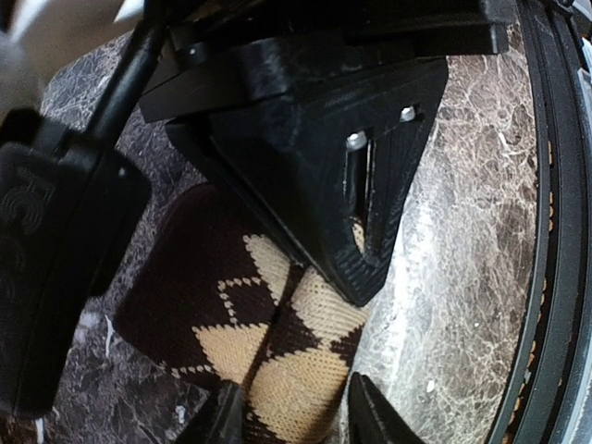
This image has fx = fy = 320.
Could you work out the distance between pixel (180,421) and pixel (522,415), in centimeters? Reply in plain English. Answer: Going straight from pixel (180,421) to pixel (522,415) covers 16.0 cm.
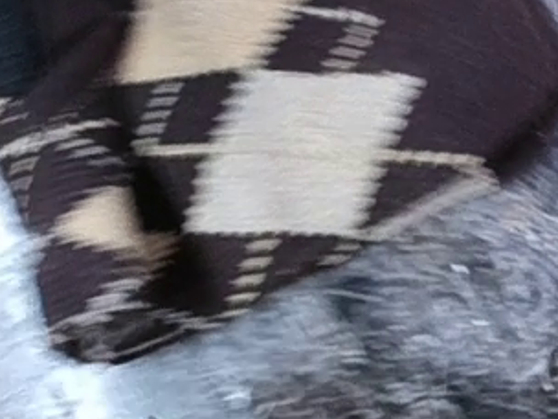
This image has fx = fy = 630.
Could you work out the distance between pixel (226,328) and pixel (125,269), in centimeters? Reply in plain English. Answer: Going straight from pixel (226,328) to pixel (125,269) covers 3.1 cm.
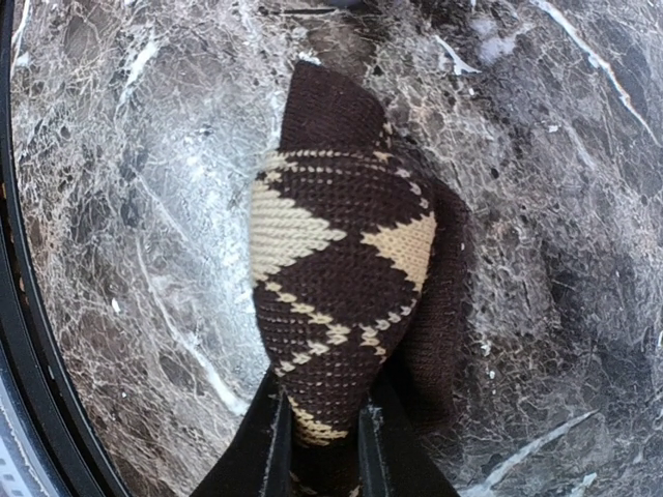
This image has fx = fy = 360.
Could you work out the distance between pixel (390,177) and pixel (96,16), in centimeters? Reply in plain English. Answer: Going straight from pixel (390,177) to pixel (96,16) covers 15.4 cm.
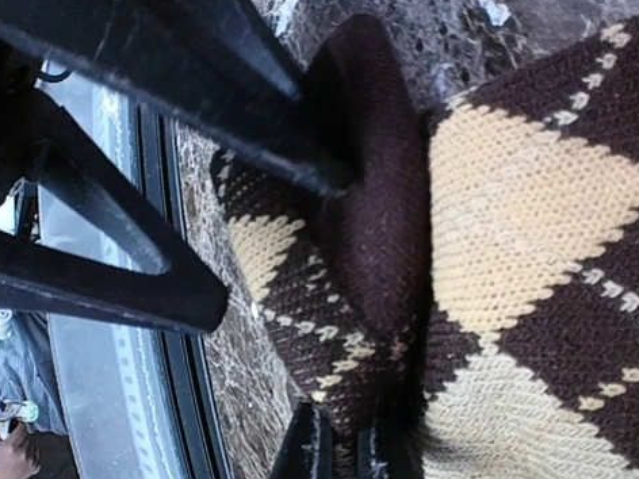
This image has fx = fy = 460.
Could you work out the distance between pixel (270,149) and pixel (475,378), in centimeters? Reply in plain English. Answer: Going straight from pixel (270,149) to pixel (475,378) covers 4.5 cm.
